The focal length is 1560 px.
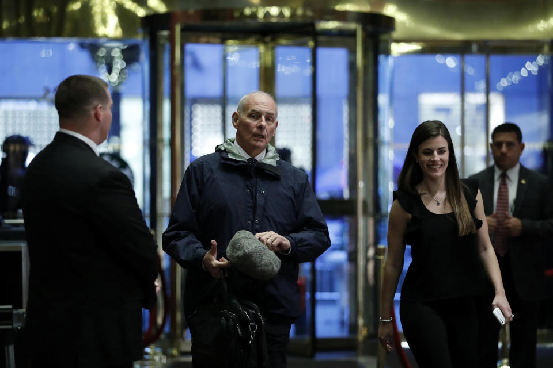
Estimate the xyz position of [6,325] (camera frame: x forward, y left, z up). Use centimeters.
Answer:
(796, 138, -73)

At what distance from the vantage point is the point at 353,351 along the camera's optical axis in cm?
1423

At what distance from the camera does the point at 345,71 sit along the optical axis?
14141mm

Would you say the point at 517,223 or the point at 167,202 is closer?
the point at 517,223

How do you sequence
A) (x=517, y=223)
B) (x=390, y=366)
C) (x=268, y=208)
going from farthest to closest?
(x=390, y=366) → (x=517, y=223) → (x=268, y=208)

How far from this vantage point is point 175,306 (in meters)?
13.8

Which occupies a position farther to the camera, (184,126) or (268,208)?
(184,126)

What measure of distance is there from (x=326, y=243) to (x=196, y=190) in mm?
668

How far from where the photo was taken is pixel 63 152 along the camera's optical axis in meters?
5.95

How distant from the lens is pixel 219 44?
14086 mm

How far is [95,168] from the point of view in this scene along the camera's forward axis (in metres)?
5.84

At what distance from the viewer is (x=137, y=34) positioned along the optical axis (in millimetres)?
14250

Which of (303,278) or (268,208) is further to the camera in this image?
(303,278)

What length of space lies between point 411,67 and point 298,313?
7.48 meters

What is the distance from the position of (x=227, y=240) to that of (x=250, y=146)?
51cm

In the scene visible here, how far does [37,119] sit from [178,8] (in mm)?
1778

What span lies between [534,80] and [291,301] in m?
7.96

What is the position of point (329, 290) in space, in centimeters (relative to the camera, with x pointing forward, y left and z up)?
(1421, -48, -98)

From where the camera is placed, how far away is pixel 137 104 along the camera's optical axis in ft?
47.2

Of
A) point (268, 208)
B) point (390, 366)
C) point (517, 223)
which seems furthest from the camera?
point (390, 366)

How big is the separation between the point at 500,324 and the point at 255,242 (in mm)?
1477

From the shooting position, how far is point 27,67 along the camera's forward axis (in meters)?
14.4

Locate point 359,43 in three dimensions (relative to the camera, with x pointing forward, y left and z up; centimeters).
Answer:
(1401, -75, 127)
